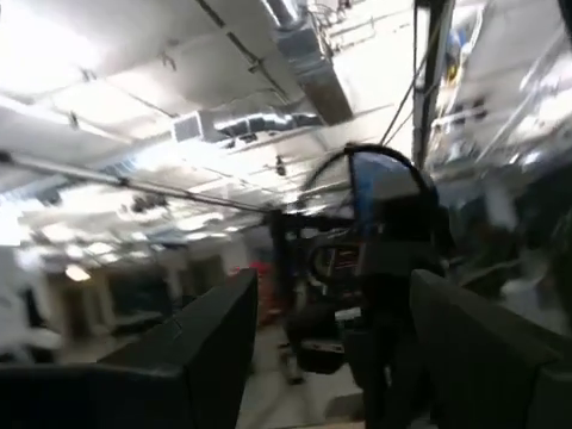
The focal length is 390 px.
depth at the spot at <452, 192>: 439 centimetres.
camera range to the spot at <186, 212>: 508 centimetres.
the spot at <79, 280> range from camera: 459 centimetres.
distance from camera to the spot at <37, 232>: 458 centimetres.
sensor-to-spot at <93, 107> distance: 334 centimetres.
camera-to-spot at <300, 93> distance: 388 centimetres.
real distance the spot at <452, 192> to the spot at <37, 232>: 485 centimetres.
